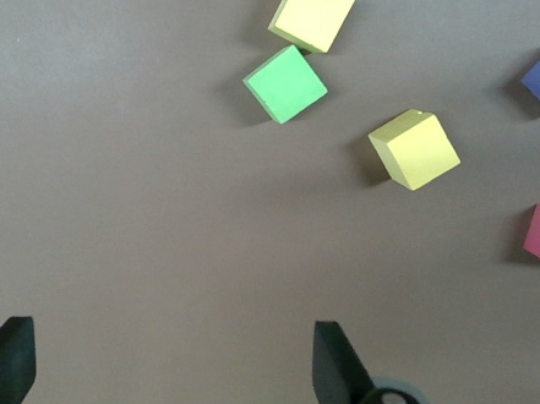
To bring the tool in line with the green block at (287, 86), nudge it right.
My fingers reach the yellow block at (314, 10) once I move 0.12 m to the right, 0.19 m up and 0.33 m forward.
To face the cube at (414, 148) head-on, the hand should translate 0.23 m to the right and 0.05 m up.
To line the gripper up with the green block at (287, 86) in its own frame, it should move 0.09 m to the right and 0.12 m up.
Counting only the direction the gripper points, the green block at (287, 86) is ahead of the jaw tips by 0.34 m.
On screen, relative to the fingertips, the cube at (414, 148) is higher.
